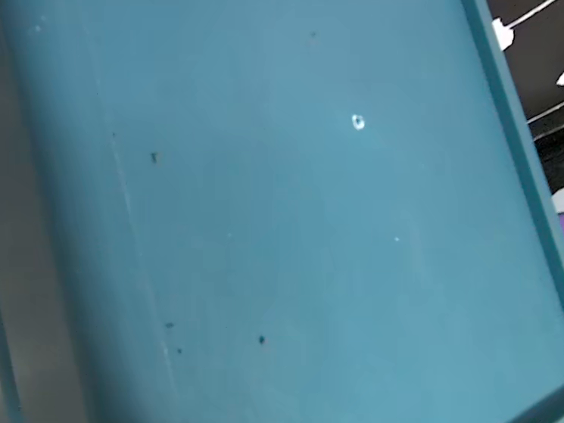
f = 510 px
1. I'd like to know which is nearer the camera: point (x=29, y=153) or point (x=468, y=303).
Point (x=29, y=153)
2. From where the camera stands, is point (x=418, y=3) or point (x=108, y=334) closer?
Point (x=108, y=334)
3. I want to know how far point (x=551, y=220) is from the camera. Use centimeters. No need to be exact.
20 centimeters
